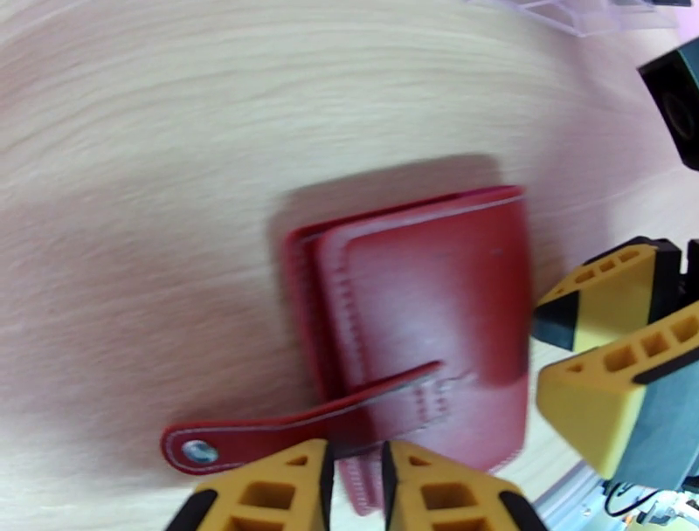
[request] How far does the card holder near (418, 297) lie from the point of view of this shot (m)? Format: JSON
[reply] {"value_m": 0.093}
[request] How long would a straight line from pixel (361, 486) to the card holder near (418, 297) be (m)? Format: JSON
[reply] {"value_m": 0.065}
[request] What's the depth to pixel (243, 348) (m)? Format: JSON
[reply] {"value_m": 0.093}
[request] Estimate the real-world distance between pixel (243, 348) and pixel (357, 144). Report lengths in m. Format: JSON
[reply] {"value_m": 0.063}
